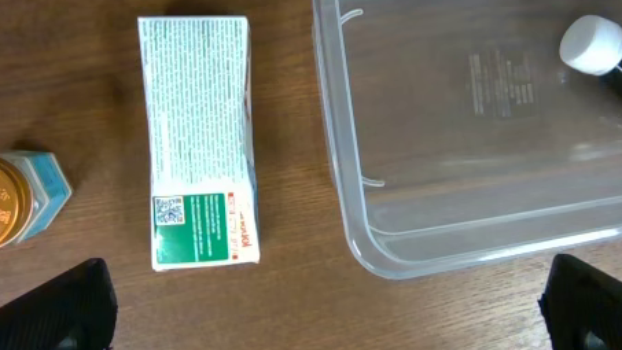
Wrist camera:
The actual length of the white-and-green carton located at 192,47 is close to 11.8cm.
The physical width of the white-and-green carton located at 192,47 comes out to 4.6cm.
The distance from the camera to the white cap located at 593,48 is 24.4cm.
